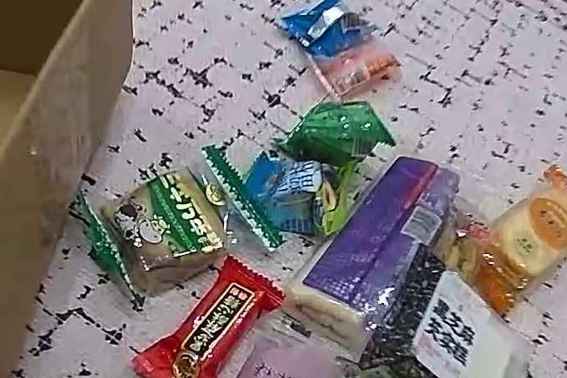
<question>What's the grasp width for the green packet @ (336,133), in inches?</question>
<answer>1.3 inches.</answer>
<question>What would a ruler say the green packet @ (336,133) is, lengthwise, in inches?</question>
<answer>2.0 inches.</answer>
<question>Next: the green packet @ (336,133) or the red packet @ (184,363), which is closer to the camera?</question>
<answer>The red packet.</answer>
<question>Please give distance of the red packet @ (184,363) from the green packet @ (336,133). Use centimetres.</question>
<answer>13.6 centimetres.</answer>
